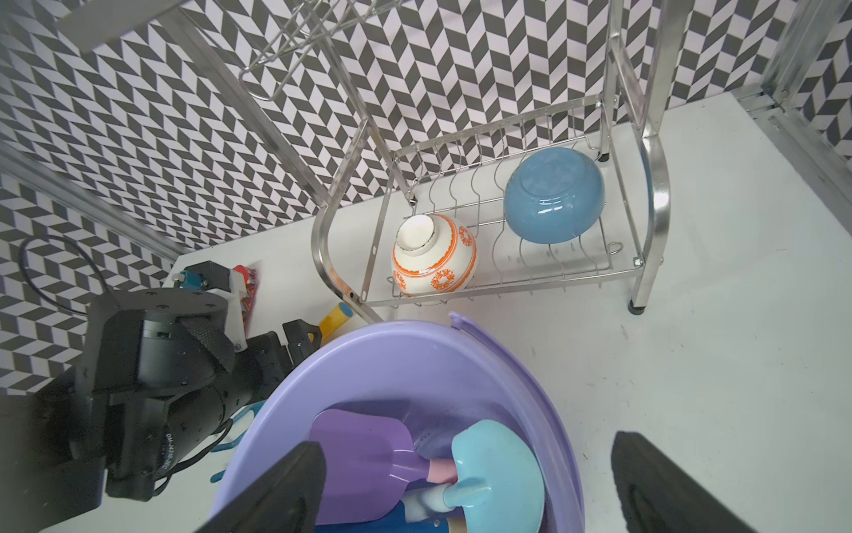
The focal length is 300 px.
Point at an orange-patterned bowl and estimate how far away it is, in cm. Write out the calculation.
Position in the image: (433, 258)
Edges: (392, 257), (476, 251)
Size in the image = √((476 - 392)² + (257 - 251)²) = 84 px
Physical size ≈ 9.6 cm
Distance = focal length · physical size / size in the image = 300 · 9.6 / 84 = 34.3 cm
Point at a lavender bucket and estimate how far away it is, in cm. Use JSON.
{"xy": [415, 360], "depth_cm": 22.4}
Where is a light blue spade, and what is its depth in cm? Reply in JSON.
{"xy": [498, 466], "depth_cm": 20.1}
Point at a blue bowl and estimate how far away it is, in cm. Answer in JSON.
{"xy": [553, 196], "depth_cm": 30.8}
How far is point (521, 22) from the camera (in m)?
0.376
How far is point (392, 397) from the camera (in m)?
0.261
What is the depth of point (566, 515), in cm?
12.7
